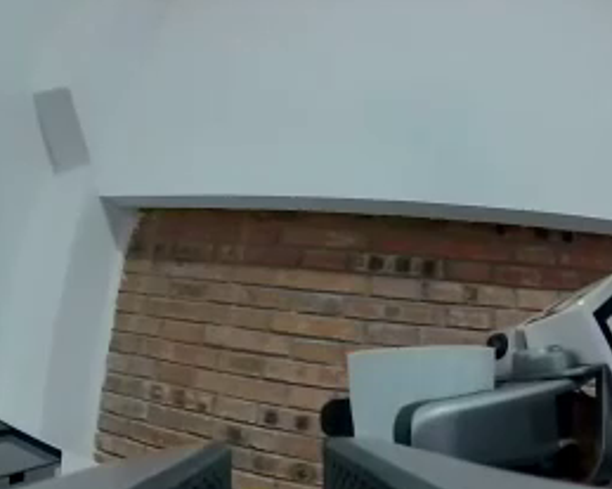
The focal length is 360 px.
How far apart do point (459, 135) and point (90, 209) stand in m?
0.920

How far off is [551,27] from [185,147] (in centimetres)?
107.6

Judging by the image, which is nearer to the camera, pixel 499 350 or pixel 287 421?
pixel 499 350

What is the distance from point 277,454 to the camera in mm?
744

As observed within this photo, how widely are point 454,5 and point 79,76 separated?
1.031 m

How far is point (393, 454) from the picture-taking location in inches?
3.29

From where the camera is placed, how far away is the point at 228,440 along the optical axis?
2.515ft

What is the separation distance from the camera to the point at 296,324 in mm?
836

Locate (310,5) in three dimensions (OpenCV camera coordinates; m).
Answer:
(0.022, -0.707, 0.963)

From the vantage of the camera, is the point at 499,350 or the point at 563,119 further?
the point at 563,119

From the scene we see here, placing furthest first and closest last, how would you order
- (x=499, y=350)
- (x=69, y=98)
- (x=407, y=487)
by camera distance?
(x=69, y=98) > (x=499, y=350) > (x=407, y=487)

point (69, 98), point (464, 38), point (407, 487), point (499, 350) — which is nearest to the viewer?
point (407, 487)

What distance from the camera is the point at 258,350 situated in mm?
827

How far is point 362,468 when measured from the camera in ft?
0.261

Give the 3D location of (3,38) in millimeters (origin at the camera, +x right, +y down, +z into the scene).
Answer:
(-713, -518, 635)

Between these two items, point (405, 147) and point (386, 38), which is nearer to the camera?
point (405, 147)

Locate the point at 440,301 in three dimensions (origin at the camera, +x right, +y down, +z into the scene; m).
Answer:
(0.317, 0.130, 0.808)

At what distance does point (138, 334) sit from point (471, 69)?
43.55 inches

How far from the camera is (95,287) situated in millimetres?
854

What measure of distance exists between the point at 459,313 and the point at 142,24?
1.231m

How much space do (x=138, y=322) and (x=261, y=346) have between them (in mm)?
354

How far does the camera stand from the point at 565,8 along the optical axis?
0.866m

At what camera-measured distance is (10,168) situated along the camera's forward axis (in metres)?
0.711
